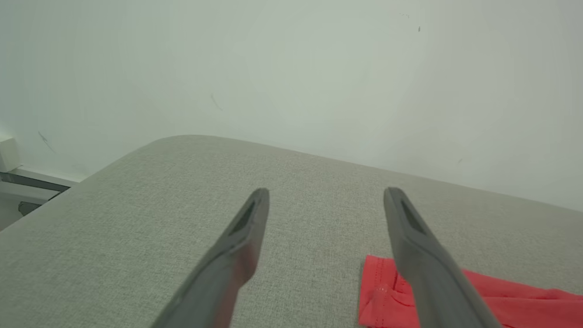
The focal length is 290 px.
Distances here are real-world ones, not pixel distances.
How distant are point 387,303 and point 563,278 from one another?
0.236 metres

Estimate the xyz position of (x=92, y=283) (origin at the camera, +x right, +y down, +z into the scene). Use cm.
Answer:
(-15.7, 9.5, 23.0)

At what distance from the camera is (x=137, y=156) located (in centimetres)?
42.9

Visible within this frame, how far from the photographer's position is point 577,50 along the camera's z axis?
1.609 ft

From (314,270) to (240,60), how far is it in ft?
1.589

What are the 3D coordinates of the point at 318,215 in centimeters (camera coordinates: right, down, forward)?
(3.1, 5.9, 32.0)

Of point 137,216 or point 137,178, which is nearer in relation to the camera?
point 137,216

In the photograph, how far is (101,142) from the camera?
0.725m

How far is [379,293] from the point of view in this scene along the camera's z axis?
8.16 inches

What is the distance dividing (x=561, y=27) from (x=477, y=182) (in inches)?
13.29

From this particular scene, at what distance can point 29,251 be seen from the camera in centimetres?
26.0

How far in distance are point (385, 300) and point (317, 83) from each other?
479 mm

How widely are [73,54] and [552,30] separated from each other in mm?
963

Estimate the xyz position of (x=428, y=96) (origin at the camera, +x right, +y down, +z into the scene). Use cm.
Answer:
(28.3, -14.1, 57.1)

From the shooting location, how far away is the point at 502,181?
608 mm

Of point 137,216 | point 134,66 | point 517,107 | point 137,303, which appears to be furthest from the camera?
point 134,66

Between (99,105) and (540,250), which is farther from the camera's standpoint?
(99,105)

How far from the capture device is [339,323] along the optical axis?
0.686ft

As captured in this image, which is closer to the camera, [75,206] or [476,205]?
[75,206]

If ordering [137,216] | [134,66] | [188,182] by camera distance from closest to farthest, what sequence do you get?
[137,216], [188,182], [134,66]

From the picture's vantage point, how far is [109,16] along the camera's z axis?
61.2 cm

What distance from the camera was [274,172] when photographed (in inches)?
16.02

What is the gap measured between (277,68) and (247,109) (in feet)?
0.359
